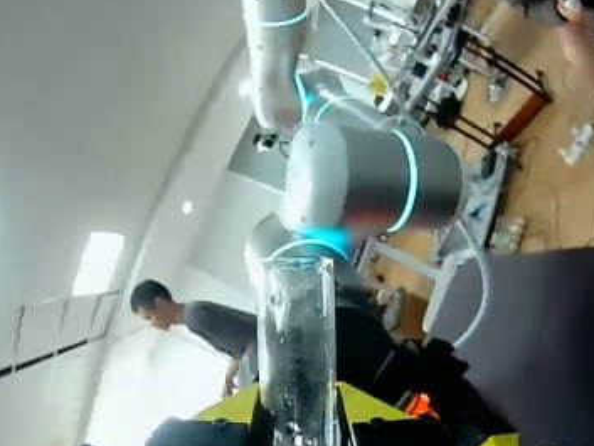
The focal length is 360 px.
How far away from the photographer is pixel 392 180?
294 millimetres

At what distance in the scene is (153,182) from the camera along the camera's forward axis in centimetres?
347.7

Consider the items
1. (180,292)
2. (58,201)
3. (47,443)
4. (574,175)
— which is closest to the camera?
(574,175)

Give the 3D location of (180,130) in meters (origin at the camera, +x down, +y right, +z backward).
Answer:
(-0.998, -1.224, -3.579)

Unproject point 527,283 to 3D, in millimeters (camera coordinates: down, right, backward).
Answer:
(74, 305, -397)

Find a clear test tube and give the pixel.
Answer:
(297, 404)

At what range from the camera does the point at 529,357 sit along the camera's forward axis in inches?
12.91

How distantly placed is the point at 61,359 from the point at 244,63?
3913 millimetres

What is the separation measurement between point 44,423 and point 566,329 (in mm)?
3939

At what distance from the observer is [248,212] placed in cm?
534.6

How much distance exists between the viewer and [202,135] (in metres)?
3.971

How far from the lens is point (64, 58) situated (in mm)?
1584

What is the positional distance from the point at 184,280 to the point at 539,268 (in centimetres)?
513.9

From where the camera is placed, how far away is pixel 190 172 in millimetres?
4108

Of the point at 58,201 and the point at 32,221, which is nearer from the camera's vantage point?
the point at 32,221

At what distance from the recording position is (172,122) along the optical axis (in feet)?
10.893

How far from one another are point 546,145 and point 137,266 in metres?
3.842

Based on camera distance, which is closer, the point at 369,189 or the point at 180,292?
the point at 369,189
